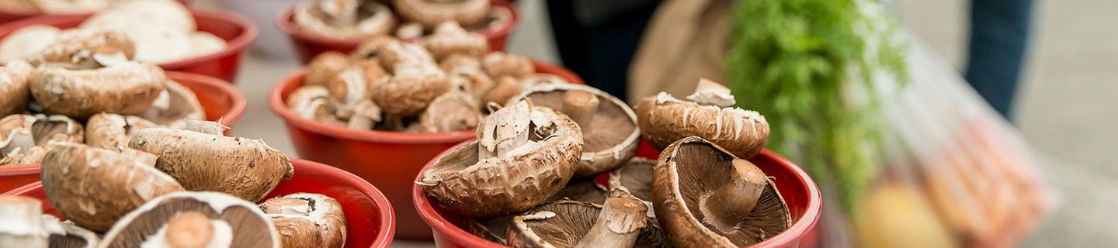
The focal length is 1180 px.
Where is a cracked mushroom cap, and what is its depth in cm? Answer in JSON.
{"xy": [215, 161], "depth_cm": 63.0}
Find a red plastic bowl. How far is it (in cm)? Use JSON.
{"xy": [376, 149], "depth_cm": 79.0}
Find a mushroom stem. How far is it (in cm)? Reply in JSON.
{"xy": [734, 195], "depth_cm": 65.4}
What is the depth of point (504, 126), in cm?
67.0
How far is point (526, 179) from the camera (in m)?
0.647
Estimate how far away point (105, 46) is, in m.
0.788
